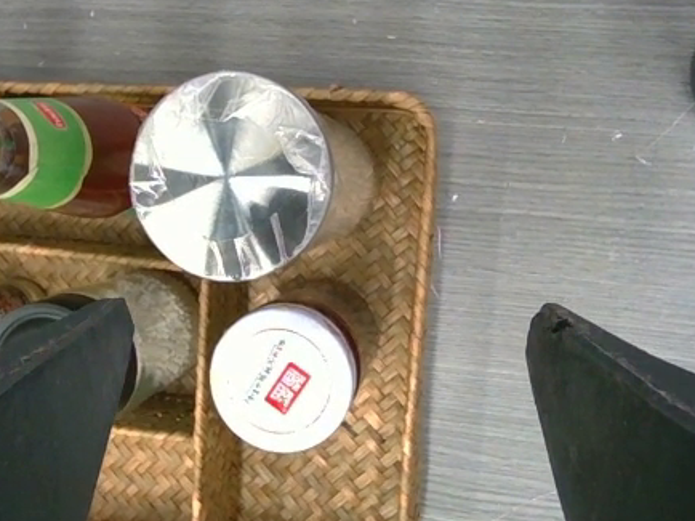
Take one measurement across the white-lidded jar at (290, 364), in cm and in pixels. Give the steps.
Actual size ~ 6.1 cm
Opposite edges: (218, 342), (357, 385)
Size in the image = sqrt((357 - 218)**2 + (385 - 342)**2) = 145 px
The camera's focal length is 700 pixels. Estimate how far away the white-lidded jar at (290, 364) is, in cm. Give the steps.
Distance = focal length * actual size / size in the image = 700 * 6.1 / 145 = 29.4 cm
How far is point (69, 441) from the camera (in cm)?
11.8
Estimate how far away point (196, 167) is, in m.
0.227
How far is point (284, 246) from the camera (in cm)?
22.4
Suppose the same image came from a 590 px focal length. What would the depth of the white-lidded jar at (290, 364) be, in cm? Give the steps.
Distance = focal length * actual size / size in the image = 590 * 6.1 / 145 = 24.8 cm
